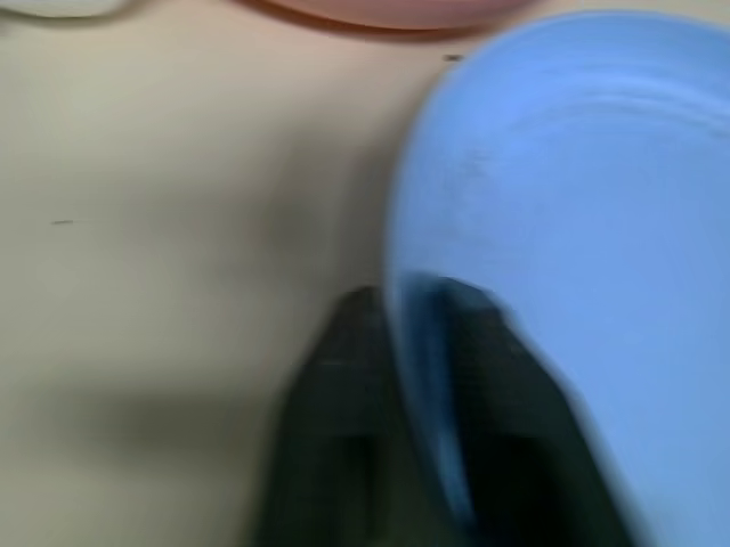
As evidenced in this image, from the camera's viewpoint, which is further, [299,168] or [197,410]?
[299,168]

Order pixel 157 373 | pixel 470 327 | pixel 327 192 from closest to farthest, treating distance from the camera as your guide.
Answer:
pixel 470 327, pixel 157 373, pixel 327 192

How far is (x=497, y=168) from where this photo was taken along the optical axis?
0.124 m

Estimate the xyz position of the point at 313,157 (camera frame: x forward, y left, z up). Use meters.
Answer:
(0.128, 0.013, 0.032)

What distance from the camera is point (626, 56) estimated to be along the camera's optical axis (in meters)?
0.141

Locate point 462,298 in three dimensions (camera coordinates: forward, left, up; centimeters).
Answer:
(8.3, -1.9, -0.5)

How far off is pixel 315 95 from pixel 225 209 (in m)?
0.049

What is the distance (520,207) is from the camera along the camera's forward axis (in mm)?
122

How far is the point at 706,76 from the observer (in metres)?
0.149

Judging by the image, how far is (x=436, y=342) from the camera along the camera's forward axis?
86 millimetres

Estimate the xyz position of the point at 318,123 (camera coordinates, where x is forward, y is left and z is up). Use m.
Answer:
(0.134, 0.012, 0.044)

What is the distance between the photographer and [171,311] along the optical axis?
0.339ft

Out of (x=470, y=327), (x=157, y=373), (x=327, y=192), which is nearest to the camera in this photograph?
(x=470, y=327)

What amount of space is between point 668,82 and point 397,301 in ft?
0.418

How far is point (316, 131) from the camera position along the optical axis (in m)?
0.132

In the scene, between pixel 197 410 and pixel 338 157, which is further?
pixel 338 157

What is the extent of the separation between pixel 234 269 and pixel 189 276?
10 mm

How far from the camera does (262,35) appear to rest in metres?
0.144

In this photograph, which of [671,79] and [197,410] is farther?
[671,79]

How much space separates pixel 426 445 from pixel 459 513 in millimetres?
12

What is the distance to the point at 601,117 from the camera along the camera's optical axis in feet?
0.464

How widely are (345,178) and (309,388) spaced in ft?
0.240

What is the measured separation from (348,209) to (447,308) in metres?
0.048
